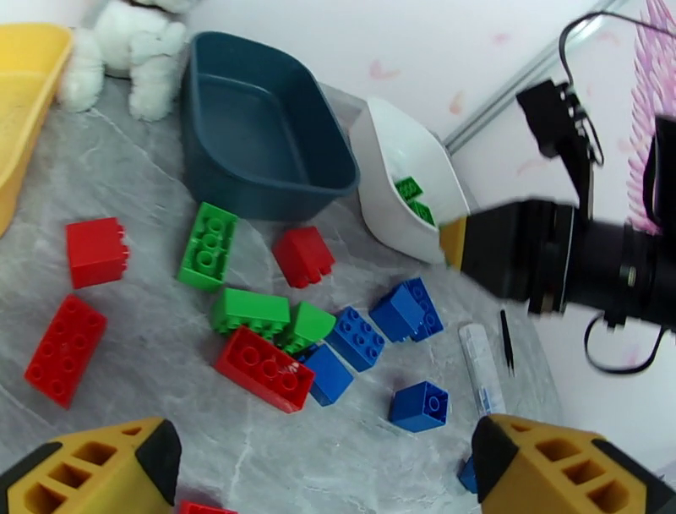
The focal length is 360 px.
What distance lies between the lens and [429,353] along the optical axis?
366mm

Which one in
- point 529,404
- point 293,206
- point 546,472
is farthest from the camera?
point 529,404

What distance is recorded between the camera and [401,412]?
0.282 m

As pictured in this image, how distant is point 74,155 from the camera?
0.756 ft

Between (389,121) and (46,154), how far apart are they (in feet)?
1.534

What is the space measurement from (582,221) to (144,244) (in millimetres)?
299

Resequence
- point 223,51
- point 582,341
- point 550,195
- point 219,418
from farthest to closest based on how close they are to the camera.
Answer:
point 550,195 > point 582,341 > point 223,51 > point 219,418

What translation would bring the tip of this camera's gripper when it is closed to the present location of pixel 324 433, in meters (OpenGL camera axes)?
(-0.005, -0.080, -0.160)

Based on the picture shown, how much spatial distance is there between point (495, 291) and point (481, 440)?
12.7 centimetres

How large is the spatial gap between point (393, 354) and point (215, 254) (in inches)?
7.52

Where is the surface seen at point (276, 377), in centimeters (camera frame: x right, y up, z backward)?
(-3.5, -7.7, -23.2)

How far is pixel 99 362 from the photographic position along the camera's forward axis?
0.595 feet

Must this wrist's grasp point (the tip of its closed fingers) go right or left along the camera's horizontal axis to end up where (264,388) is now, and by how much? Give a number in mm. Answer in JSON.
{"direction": "left", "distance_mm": 44}

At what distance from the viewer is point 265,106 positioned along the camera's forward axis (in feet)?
1.353

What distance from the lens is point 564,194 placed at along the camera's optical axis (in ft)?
1.952

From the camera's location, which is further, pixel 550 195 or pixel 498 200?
pixel 498 200

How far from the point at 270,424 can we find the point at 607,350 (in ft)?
1.983

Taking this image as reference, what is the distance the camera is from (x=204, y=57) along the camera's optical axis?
0.346 m

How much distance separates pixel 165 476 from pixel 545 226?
0.692ft

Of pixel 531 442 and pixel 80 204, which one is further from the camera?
pixel 80 204

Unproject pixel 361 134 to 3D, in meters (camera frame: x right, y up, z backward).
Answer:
(0.044, 0.171, -0.448)

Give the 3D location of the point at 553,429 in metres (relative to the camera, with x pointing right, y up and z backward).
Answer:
(0.059, -0.043, -0.070)

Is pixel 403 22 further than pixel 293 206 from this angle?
Yes

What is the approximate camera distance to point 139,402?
185 mm

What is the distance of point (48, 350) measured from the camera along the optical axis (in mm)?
147

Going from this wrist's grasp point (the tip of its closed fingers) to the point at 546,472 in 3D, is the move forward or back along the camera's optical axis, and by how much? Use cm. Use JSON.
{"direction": "back", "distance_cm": 3.6}

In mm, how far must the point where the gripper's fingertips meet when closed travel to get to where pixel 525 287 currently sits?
153
